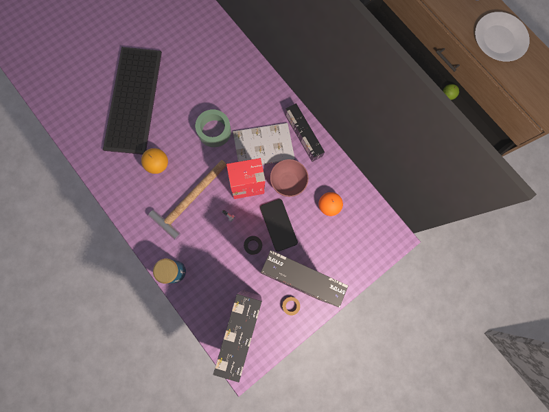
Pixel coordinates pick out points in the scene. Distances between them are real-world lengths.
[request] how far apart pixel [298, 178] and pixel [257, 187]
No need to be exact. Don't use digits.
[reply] one hundred sixty-four millimetres
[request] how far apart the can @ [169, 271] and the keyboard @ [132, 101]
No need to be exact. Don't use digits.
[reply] five hundred seventy-one millimetres
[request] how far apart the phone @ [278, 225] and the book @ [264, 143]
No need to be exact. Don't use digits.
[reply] two hundred sixty-six millimetres
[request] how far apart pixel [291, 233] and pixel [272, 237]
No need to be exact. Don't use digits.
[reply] sixty-one millimetres
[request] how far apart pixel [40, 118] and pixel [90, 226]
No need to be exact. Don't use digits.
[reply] eight hundred seventy-one millimetres
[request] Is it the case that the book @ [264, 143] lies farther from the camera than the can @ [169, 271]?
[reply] yes
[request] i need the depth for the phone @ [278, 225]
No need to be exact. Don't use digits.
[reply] one thousand one hundred forty-one millimetres
